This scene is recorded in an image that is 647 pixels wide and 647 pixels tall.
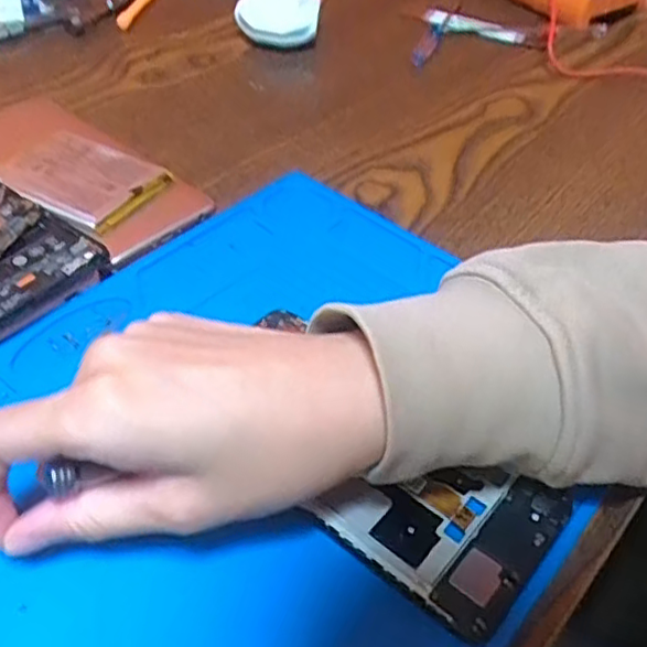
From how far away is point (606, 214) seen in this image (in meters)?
0.40

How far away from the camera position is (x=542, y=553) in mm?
246

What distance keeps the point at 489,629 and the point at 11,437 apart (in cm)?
15.8

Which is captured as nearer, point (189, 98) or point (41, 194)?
point (41, 194)

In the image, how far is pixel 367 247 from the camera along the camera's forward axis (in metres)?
0.36

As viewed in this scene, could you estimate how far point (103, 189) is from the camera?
37.3 cm

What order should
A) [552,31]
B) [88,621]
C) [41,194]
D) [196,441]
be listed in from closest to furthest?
[196,441] < [88,621] < [41,194] < [552,31]

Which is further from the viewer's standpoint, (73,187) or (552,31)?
(552,31)

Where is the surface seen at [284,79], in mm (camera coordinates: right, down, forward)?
(-26, -165, 494)

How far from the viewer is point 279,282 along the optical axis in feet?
1.14

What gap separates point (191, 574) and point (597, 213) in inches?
11.62

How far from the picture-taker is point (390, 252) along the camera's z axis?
14.27 inches

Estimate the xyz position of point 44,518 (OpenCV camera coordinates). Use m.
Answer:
(-0.085, 0.060, 0.220)

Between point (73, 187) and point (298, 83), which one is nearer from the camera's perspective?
point (73, 187)

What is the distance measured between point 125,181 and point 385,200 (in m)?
0.14

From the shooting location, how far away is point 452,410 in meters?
0.23

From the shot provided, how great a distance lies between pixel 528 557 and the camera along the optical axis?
0.801 ft

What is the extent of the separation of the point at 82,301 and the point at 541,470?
0.21 metres

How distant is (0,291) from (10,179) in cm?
9.1

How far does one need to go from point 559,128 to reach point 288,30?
0.651 feet

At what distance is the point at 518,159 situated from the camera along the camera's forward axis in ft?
1.44

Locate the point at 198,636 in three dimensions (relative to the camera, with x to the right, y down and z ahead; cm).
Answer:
(-4.0, 10.0, 22.7)

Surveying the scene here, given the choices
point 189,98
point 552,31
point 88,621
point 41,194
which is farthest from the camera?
point 552,31
